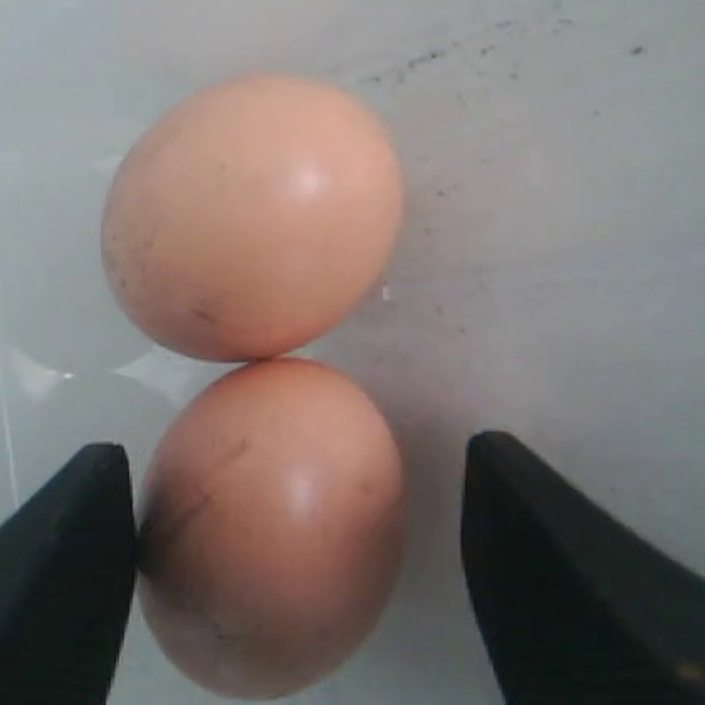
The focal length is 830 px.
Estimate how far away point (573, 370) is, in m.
0.121
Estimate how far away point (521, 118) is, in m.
0.124
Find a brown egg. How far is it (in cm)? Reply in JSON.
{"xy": [272, 532], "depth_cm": 10.6}
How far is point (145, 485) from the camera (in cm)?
12.3
